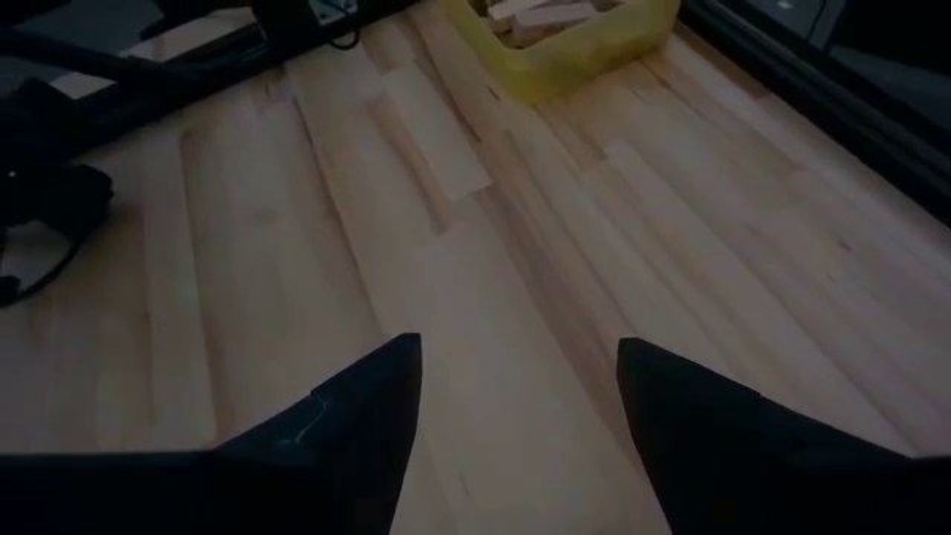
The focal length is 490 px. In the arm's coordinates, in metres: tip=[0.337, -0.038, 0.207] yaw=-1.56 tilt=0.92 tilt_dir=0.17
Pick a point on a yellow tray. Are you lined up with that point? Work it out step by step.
Yellow tray: pixel (540, 72)
Going straight down, the gripper lands at: (573, 482)
Error right in the image ≈ 0.006 m (as if seen from straight overhead; perspective puts the point's pixel left of the landing spot)
Error up in the image ≈ 0.331 m
Image right, in the arm's axes = (cos(yaw), sin(yaw)) = (cos(-1.56), sin(-1.56)) = (0.011, -1.000)
Image up, in the arm's axes = (-sin(yaw), cos(yaw)) = (1.000, 0.011)
Move = error right × image right + error up × image up = 0.006 × (0.011, -1.000) + 0.331 × (1.000, 0.011) = (0.331, -0.002) m
Target = tip + move = (0.337, -0.038) + (0.331, -0.002) = (0.668, -0.040) m
Length of the move = √(0.331² + (-0.002)²) = 0.331 m
Lined up (within 0.02 m)? 0.331 ≥ 0.02, so no
